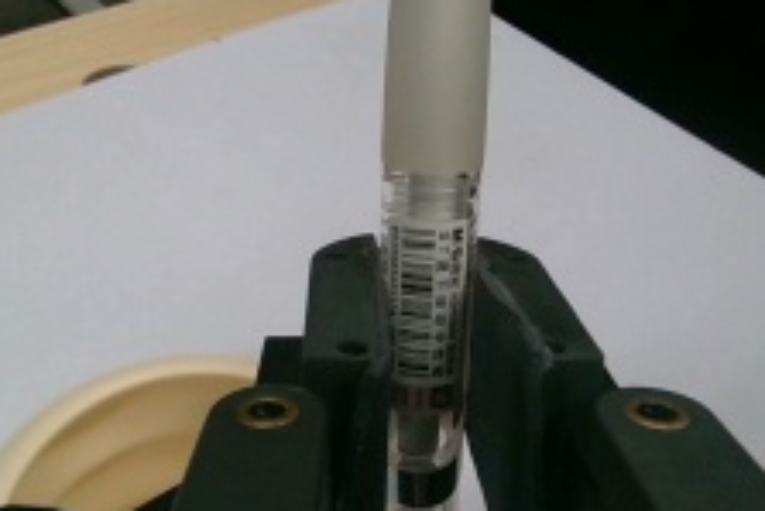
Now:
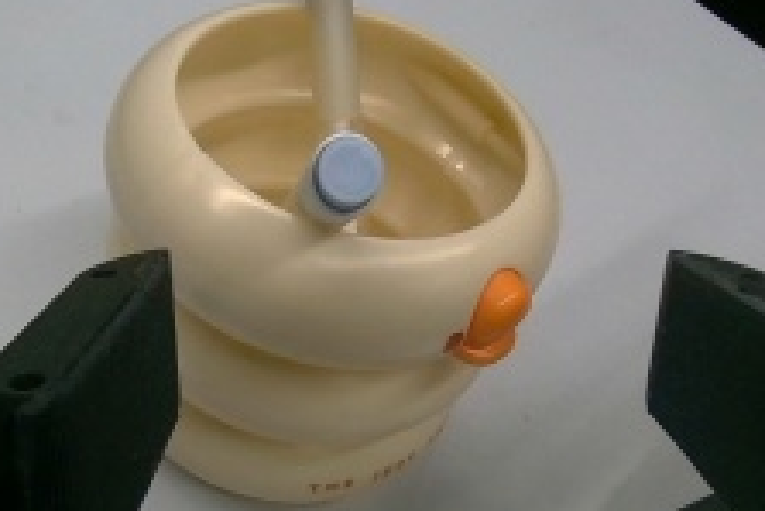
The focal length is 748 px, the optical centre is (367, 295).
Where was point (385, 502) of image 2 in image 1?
out of view
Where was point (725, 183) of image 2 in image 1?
[670, 322]
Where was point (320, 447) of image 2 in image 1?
out of view
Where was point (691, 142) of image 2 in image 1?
[631, 278]
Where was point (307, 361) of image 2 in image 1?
out of view
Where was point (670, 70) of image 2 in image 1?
[605, 190]
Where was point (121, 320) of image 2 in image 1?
on the gripper
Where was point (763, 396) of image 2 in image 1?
on the gripper
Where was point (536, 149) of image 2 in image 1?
out of view
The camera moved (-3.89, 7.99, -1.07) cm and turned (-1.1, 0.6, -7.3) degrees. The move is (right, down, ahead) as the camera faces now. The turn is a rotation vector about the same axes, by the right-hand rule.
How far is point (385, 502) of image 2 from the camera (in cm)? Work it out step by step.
Same point in image 1: out of view, so can't triangulate
Estimated depth ≈ 21.4 cm
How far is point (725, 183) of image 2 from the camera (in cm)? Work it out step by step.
Same point in image 1: (670, 322)
Lens distortion: small
Without the rotation = (670, 322) rotated by (1.1, -0.6, 7.3) degrees = (656, 345)
Disparity in y = 345 - 183 = 162 px
Pixels from centre = 345 - 295 = 50 px
Depth = (focal length * move down - pixels from centre * move ahead) / disparity = (748 * 7.99 - 50 * (-1.07)) / 162 = (5976.52 - (-53.5)) / 162 = 6030.02 / 162 = 37.2 cm
